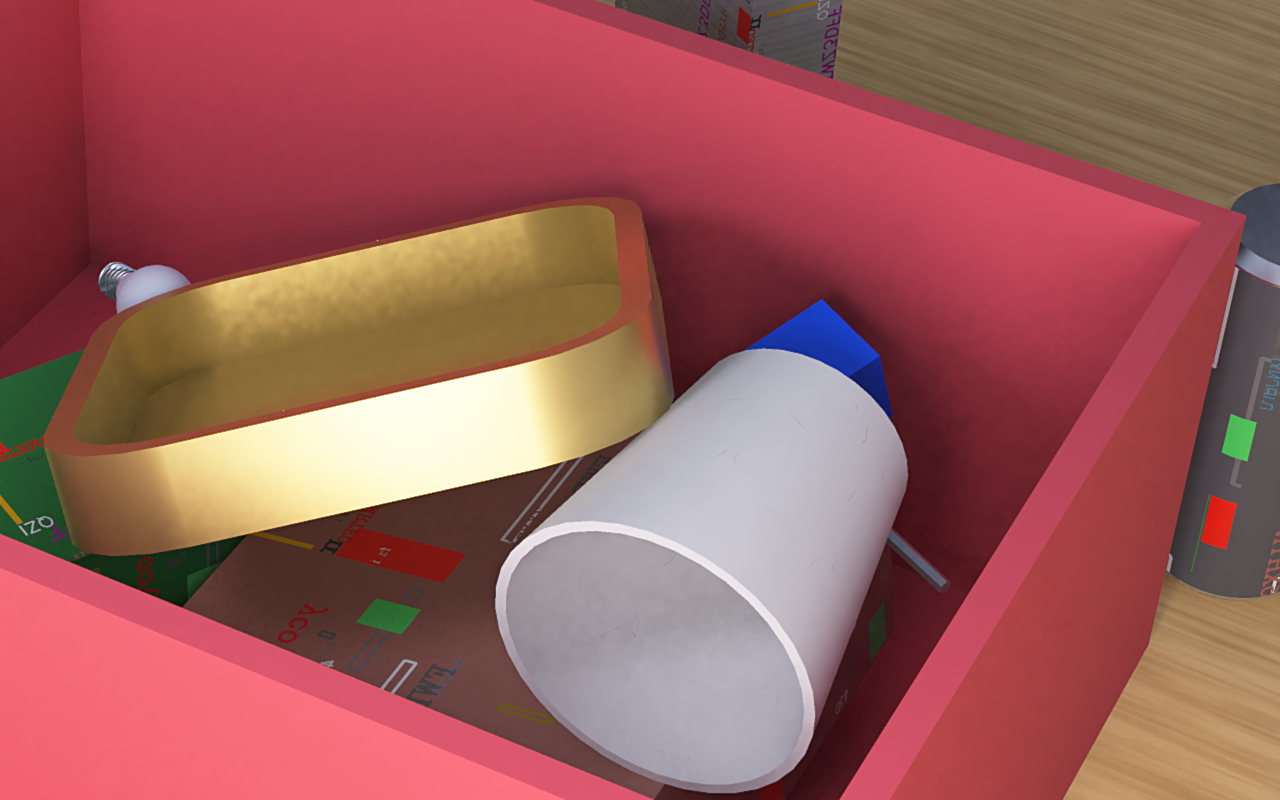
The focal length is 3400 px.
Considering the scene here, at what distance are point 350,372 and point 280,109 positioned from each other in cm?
14.5

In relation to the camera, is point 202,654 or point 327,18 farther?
point 327,18

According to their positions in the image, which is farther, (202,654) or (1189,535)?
(1189,535)

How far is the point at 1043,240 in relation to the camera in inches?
39.18

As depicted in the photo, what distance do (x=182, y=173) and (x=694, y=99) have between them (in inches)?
8.14

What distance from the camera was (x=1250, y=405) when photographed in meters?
1.043

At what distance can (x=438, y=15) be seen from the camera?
105.1 cm

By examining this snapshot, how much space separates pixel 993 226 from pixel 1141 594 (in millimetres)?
124

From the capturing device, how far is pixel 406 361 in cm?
99.0

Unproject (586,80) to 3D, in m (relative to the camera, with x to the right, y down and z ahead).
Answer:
(-0.016, -0.098, 1.039)

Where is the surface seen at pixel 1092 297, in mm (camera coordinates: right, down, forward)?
(133, -30, 999)

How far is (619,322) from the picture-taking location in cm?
88.1

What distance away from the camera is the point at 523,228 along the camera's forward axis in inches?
40.44

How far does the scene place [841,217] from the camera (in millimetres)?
1024

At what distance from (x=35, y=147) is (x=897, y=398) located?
0.300 meters

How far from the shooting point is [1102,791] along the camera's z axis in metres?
1.028

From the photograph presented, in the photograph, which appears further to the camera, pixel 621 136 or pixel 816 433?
pixel 621 136

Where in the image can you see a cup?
(671, 631)
